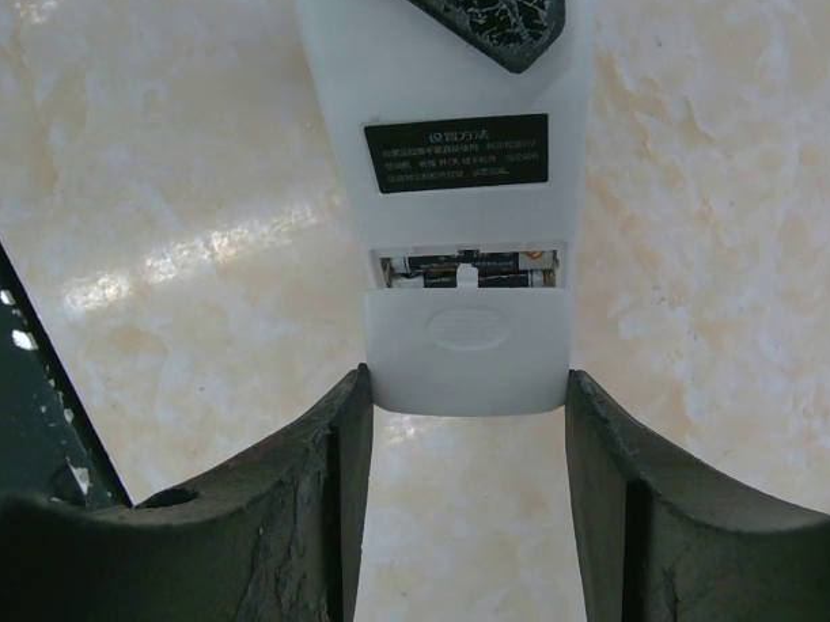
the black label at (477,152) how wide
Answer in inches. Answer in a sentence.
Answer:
The physical width of the black label at (477,152) comes out to 0.5 inches.
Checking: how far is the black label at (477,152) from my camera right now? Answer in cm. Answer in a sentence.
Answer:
From where the picture was taken, the black label at (477,152) is about 11.1 centimetres away.
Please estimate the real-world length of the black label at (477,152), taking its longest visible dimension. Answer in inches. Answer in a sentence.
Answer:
From one end to the other, the black label at (477,152) is roughly 1.3 inches.
